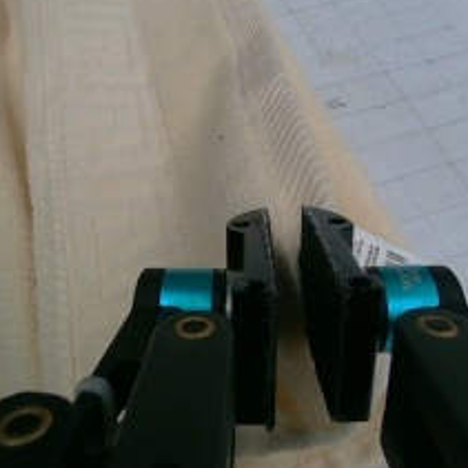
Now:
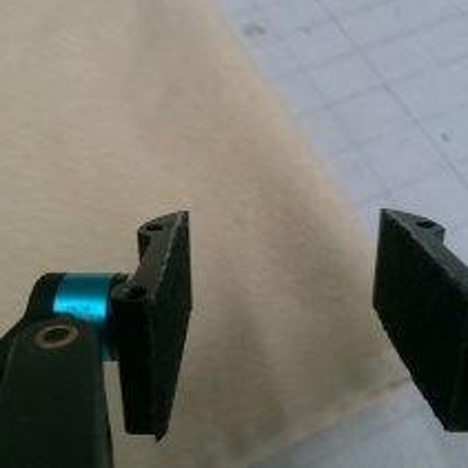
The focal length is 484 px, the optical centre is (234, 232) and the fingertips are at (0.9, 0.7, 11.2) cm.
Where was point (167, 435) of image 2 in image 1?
[273, 440]
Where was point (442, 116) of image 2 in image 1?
out of view
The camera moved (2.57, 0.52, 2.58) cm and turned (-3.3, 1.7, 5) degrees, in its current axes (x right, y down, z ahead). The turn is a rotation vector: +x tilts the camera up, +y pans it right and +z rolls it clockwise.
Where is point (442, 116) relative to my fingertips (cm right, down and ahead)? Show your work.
Match in image 1: out of view, so can't triangulate
Estimated depth: about 16.4 cm
Right of the camera = (x - centre x) * depth / focal length = (442 - 234) * 16.4 / 484 = 7.0 cm
Down from the camera = (y - centre y) * depth / focal length = (116 - 232) * 16.4 / 484 = -3.9 cm
From the fingertips = (right, down, depth) - fingertips = (7.0, -3.9, 16.4) - (0.9, 0.7, 11.2) = (6.1, -4.6, 5.2) cm
Between the fingers? no
